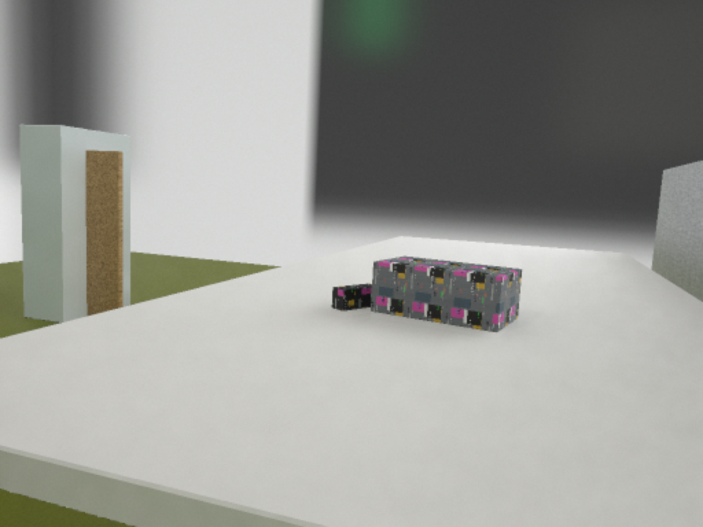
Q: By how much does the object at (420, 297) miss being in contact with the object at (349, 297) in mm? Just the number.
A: 8
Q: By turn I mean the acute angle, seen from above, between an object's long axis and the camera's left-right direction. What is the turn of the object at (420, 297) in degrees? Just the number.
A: 30
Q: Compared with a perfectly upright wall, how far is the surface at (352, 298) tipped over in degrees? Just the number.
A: 0
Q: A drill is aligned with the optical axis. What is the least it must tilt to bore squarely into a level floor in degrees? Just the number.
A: 83
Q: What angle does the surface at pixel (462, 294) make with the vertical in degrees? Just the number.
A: 0
